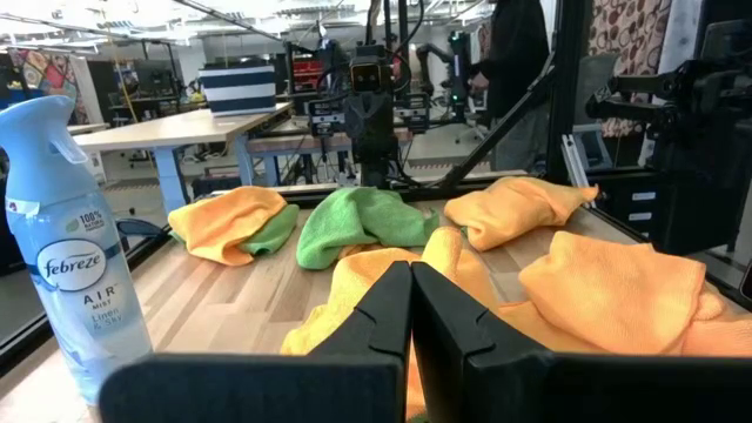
In the gripper's forward direction, the gap from the tips to the orange towel at (361, 268) measures 15 centimetres.
The lateral correction needed for the orange towel at (361, 268) is to the left.
To line up with the spray bottle at (59, 213), the gripper must shift left.
Only counting the approach direction, the spray bottle at (59, 213) is forward of the fingertip plane by 15 centimetres.
